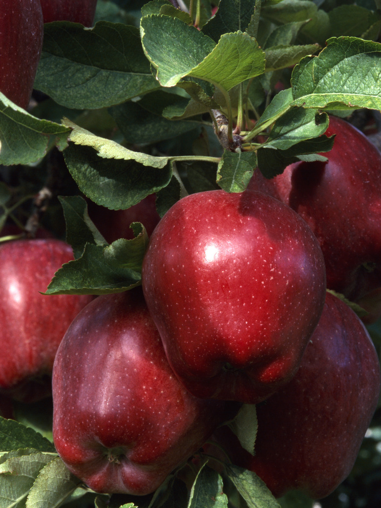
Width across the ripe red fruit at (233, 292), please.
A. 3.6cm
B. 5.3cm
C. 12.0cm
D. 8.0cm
D.
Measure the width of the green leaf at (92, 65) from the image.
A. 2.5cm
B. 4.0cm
B.
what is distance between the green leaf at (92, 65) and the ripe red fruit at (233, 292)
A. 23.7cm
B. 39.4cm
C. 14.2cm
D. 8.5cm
C.
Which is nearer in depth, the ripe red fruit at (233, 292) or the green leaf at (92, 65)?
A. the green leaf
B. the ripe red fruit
B.
